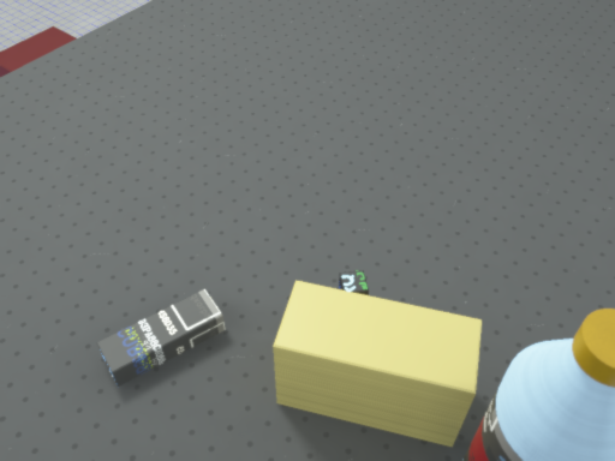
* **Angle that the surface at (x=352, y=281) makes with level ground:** 0 deg
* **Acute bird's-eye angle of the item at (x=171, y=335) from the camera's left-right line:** 34 deg
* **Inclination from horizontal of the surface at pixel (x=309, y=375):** 90 deg
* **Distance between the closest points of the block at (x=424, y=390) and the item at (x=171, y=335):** 5.4 cm
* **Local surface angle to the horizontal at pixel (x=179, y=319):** 0 deg
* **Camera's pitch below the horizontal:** 48 deg
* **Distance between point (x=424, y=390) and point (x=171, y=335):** 18.2 cm
